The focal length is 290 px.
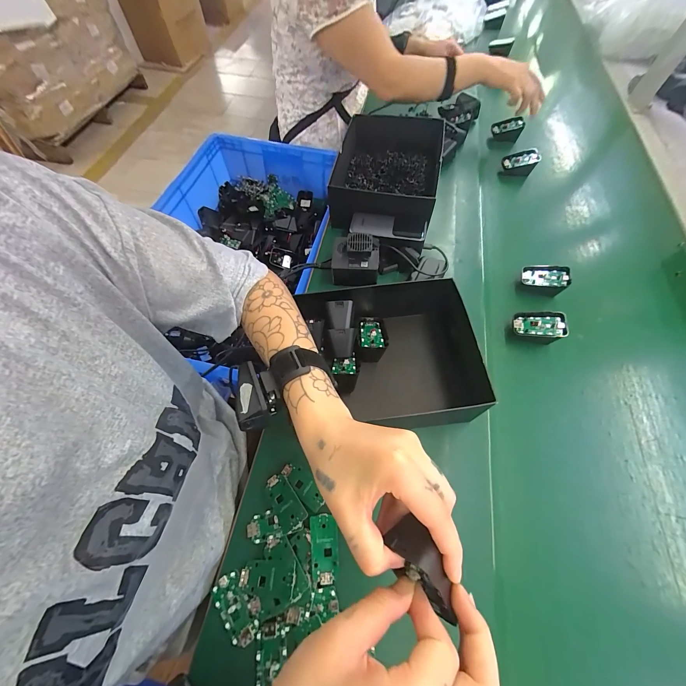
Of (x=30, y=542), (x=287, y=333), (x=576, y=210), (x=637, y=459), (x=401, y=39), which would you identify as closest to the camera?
(x=30, y=542)

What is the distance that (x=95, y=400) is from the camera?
0.178 m

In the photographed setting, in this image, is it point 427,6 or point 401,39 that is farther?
point 427,6

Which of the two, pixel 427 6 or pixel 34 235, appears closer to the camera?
pixel 34 235

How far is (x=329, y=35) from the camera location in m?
0.610

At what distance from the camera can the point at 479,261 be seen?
515 mm

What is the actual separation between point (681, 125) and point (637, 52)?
39.5cm

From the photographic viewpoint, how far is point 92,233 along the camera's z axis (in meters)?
0.192

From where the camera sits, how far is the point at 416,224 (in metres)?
0.519

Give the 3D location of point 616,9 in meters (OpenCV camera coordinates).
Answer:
(0.938, -1.145, 1.000)

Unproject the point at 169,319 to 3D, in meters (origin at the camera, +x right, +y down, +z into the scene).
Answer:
(-0.159, -0.021, 0.268)

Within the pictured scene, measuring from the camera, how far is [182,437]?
25.0 centimetres

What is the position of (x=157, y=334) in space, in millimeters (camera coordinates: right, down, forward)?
(-164, -7, 258)

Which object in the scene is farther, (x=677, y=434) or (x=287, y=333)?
(x=677, y=434)

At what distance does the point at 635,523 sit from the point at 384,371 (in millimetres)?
351

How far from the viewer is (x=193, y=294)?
26.4 cm

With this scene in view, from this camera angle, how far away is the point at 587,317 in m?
0.998

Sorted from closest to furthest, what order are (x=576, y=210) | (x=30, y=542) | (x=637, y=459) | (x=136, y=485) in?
(x=30, y=542), (x=136, y=485), (x=637, y=459), (x=576, y=210)

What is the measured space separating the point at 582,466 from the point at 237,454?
47.7 cm

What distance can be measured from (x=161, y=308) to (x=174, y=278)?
0.033 m

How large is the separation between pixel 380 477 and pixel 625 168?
1.307 meters

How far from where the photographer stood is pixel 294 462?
0.375 m

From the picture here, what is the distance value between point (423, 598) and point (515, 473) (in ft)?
0.989
